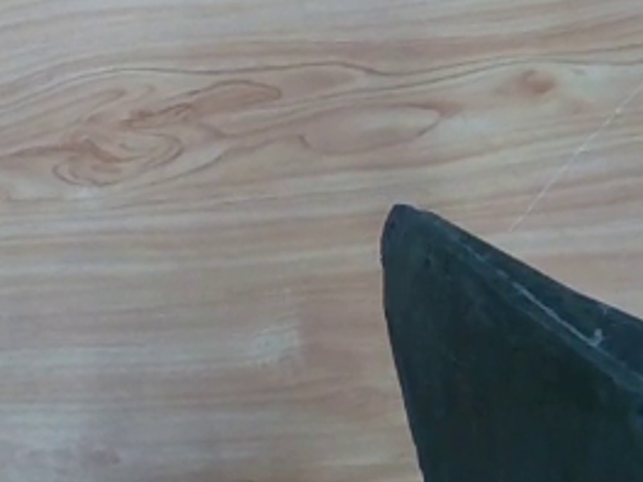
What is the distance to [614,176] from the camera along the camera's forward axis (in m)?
0.344

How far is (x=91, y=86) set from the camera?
1.188 ft

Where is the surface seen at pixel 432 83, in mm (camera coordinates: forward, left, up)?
(352, -34, 51)

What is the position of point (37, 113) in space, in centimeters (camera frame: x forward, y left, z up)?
(36.3, 10.1, 4.5)

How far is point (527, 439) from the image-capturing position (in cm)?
11.1

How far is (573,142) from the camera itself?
1.135ft

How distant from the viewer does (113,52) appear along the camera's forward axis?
0.363 metres

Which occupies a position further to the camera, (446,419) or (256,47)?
(256,47)

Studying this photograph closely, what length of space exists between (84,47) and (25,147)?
4.2 cm

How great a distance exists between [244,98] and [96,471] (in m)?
0.133

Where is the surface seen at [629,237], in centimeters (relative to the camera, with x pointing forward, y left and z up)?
(34.2, -8.8, 0.3)

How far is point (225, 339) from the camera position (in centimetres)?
34.8

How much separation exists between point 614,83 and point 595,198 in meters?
0.036

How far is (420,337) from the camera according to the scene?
14.1cm

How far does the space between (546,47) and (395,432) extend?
0.129m

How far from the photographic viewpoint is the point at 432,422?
13.7cm

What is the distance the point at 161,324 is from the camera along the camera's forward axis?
350 mm

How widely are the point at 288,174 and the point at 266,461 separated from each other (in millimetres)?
91

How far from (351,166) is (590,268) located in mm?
76
